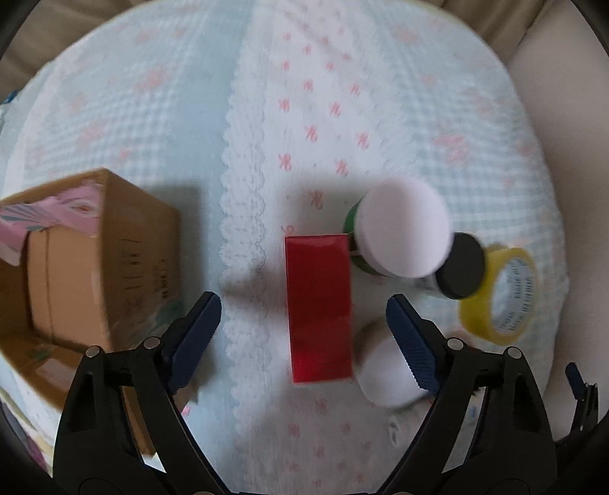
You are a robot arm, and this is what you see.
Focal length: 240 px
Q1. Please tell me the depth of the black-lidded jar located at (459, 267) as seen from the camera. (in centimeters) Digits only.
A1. 13.1

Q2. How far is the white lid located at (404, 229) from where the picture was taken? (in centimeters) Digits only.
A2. 12.2

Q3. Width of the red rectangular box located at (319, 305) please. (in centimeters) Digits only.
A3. 3.0

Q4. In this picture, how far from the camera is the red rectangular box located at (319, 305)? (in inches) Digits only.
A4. 4.2

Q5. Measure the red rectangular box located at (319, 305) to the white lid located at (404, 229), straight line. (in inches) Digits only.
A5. 2.5

